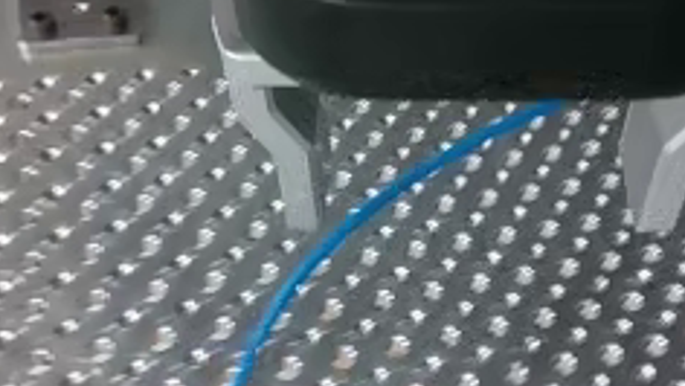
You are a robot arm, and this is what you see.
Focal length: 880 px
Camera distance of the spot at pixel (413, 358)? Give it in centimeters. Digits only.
32.1
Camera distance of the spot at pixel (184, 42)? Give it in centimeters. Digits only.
40.9
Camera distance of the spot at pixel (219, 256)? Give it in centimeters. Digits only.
33.8
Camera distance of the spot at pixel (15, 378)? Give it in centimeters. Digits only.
30.2
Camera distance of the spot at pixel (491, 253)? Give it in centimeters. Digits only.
35.5
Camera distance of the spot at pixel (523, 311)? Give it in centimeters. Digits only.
33.8
